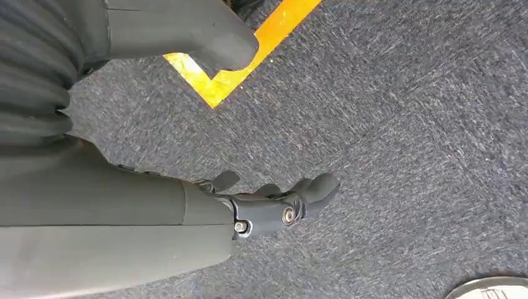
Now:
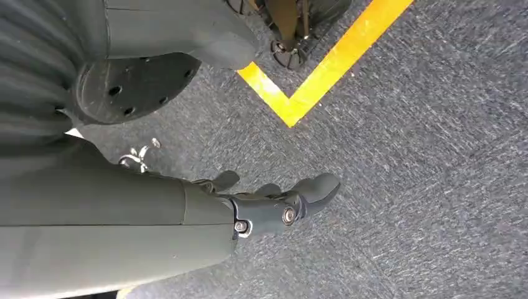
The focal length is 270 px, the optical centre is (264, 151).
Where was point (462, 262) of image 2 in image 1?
[355, 223]
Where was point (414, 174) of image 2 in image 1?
[321, 151]
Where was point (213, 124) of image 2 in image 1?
[129, 103]
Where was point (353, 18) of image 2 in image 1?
[272, 7]
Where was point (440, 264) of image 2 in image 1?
[341, 228]
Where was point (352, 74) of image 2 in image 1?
[271, 60]
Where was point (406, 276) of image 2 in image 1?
[315, 239]
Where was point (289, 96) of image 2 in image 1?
[211, 77]
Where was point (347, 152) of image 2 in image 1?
[266, 132]
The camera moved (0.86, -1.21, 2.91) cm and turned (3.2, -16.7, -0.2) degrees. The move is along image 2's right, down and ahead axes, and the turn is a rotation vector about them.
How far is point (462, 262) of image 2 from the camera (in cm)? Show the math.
In image 1: (355, 223)
Lens distortion: small
Without the rotation = (355, 223) rotated by (-3.2, 16.7, 0.2) degrees = (458, 253)
Shift in y = 253 - 262 = -9 px, too small to triangulate
Depth ~ 60.8 cm
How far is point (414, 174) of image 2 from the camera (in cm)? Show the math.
In image 1: (321, 151)
Lens distortion: small
Without the rotation = (321, 151) rotated by (-3.2, 16.7, 0.2) degrees = (412, 167)
Shift in y = 167 - 174 = -7 px, too small to triangulate
Depth ~ 58.9 cm
